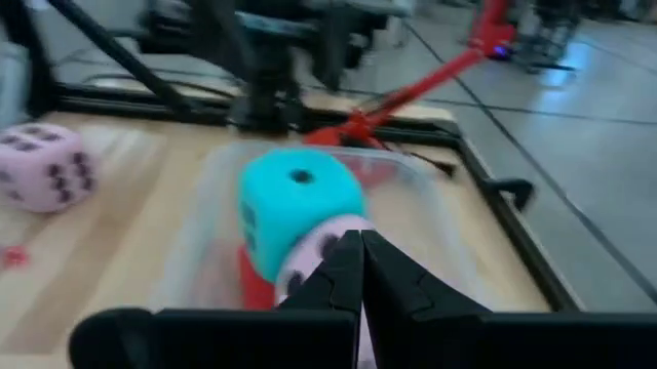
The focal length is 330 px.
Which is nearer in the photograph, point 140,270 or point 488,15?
point 140,270

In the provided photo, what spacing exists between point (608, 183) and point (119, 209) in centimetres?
284.4

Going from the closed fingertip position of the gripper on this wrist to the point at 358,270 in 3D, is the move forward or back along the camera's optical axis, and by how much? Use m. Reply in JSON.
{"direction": "back", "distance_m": 0.033}

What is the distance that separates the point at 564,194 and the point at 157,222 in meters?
2.397

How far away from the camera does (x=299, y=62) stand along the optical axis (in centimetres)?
54.3

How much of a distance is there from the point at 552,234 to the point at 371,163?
6.233 ft

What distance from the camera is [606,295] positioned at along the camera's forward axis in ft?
4.938

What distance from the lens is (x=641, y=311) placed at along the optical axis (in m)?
1.464

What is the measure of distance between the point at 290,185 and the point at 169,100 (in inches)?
17.35

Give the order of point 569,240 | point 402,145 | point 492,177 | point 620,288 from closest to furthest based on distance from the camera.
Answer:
point 492,177 < point 402,145 < point 620,288 < point 569,240

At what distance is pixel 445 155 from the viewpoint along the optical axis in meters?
0.616

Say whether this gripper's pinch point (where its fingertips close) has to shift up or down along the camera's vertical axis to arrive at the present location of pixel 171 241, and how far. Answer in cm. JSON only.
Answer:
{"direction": "down", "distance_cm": 4.6}

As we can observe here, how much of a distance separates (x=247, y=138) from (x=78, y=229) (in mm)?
280

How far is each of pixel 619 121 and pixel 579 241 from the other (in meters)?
2.153

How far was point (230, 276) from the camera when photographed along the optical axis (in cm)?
36.0

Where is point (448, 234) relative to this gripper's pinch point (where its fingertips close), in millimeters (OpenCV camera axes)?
(79, 18, 144)

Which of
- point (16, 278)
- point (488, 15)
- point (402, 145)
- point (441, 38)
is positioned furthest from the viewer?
point (441, 38)

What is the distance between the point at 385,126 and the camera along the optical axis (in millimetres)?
647

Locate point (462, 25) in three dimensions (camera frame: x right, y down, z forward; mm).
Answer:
(2043, -2470, 5109)

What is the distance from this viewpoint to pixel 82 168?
39.1 centimetres

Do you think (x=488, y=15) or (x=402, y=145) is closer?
(x=488, y=15)

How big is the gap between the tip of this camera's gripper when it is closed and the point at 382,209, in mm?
377

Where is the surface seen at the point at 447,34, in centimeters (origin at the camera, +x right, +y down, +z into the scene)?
(171.3, -220.8, 484.9)

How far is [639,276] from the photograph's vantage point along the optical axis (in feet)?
5.331

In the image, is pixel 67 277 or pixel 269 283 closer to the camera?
pixel 269 283

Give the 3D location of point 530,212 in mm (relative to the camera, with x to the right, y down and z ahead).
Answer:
(1160, 156, 1922)

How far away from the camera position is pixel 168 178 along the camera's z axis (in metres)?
0.472
